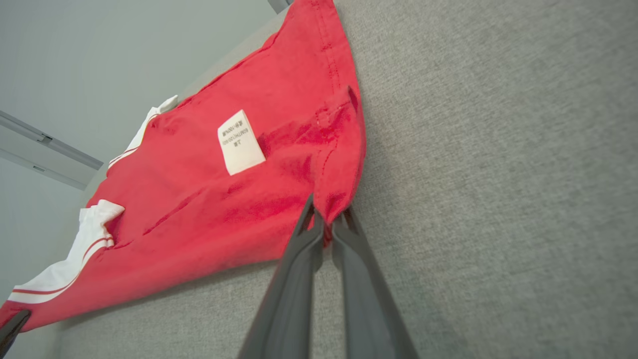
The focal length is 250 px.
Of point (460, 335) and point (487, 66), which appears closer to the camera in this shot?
point (460, 335)

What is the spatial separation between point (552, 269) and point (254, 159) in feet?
0.464

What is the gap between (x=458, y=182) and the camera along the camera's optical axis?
0.099 meters

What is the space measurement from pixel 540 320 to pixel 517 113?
0.075 metres

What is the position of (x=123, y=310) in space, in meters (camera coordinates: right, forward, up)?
(-0.163, 0.195, -0.111)

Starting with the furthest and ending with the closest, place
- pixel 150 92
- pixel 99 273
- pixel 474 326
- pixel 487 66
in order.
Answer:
pixel 150 92, pixel 99 273, pixel 487 66, pixel 474 326

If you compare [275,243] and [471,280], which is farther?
[275,243]

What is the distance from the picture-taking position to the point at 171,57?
0.676m

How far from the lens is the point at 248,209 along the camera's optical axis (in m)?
0.143

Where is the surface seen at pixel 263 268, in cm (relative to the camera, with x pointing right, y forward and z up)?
(-3.0, 13.2, -5.0)

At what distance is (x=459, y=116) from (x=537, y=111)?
0.027m

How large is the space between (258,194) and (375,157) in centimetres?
6.7

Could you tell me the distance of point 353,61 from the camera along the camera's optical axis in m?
0.163

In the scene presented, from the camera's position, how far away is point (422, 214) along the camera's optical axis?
0.102 meters

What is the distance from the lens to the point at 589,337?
6.6 centimetres

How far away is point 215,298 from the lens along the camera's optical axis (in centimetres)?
14.5

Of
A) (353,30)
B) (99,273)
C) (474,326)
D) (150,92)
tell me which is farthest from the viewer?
(150,92)

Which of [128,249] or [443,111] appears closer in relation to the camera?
[443,111]

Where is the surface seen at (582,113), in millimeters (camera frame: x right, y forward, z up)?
(93, 85, 22)

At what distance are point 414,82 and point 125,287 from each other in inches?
9.53

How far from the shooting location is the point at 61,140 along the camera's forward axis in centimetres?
85.6

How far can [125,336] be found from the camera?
18.5cm

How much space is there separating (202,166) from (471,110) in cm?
18.7
